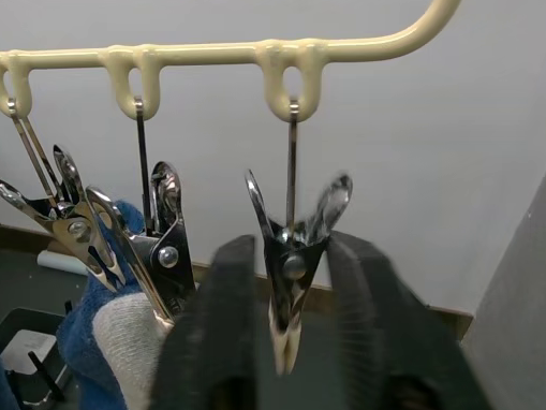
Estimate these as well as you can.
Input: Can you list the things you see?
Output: Metal clips, a cream rack bar, blue and white fabric, dark gripper fingers, a pale wall
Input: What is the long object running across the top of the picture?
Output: It is a cream-colored rack bar with loops along its underside.
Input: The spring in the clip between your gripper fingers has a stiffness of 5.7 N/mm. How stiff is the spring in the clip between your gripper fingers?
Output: Its stiffness is 5.7 N/mm.
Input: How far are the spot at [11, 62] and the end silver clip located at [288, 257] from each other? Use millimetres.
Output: 126 mm
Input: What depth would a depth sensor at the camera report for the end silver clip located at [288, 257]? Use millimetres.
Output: 106 mm
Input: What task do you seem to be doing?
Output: You seem to be reaching your gripper toward a clip hanging on a rack, perhaps to grasp or open it.
